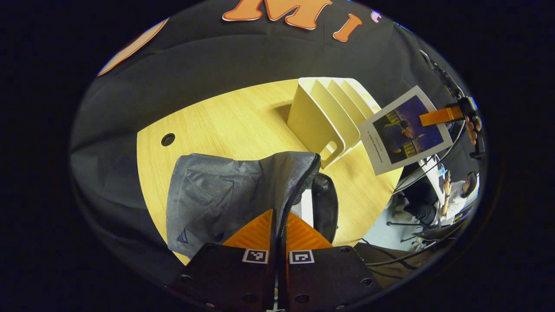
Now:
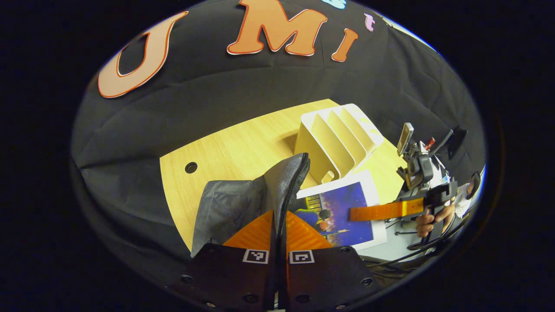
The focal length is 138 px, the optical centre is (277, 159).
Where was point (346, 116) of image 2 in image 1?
[348, 88]
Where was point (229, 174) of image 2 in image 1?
[209, 145]
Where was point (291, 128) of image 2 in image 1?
[284, 98]
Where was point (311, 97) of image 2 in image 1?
[308, 72]
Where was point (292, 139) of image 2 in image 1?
[285, 108]
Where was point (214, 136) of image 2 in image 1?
[197, 106]
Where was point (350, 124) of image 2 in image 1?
[353, 96]
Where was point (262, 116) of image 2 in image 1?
[253, 87]
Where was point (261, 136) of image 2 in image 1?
[250, 105]
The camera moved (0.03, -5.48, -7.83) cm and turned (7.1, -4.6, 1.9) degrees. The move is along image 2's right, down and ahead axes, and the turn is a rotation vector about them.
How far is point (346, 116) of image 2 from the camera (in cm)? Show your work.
In image 1: (348, 88)
Lens distortion: too large to triangulate
Depth ~ 50.6 cm
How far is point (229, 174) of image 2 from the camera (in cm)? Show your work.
In image 1: (209, 145)
Lens distortion: too large to triangulate
Depth ~ 47.5 cm
